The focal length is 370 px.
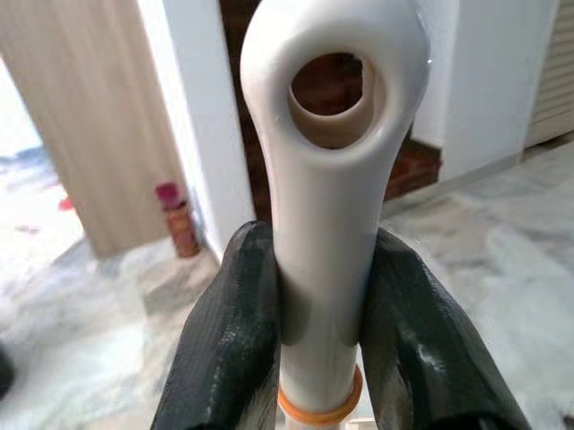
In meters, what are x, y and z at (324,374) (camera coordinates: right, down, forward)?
(0.008, 0.039, 0.088)

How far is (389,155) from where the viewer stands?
0.200 ft

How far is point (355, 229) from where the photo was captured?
0.217ft

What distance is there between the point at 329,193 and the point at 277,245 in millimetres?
17

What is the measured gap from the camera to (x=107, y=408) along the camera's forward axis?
37.97 inches

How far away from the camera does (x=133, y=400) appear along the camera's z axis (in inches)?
38.36

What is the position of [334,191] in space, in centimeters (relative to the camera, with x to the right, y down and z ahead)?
(0.7, -0.4, 6.1)

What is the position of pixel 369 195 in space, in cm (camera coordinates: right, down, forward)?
(1.4, -0.3, 6.4)

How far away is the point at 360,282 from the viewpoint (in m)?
0.074

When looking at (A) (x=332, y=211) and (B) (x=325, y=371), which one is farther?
(B) (x=325, y=371)

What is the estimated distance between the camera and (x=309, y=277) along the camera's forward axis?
2.77 inches

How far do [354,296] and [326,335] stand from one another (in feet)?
0.039

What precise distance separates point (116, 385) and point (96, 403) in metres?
0.060

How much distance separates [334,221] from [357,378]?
5.8cm

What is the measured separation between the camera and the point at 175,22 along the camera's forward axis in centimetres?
92.4

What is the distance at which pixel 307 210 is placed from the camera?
0.064 meters

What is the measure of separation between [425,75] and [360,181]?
2.2 cm

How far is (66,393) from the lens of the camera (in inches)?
39.71
